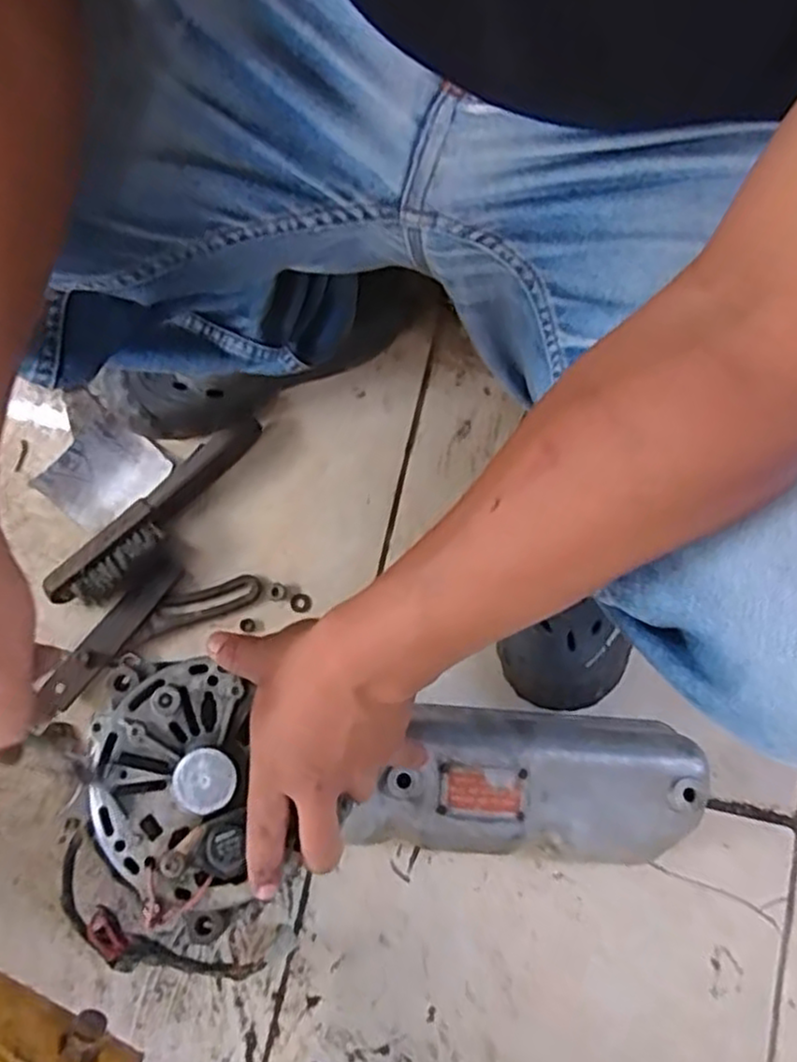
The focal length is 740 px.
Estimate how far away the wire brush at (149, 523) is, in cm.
66.8
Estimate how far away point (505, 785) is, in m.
0.565
